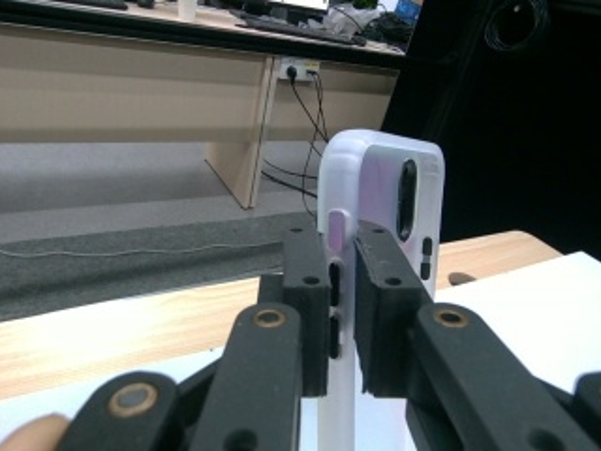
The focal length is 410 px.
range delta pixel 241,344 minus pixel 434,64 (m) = -1.29
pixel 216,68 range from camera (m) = 1.48
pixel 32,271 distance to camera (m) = 1.31
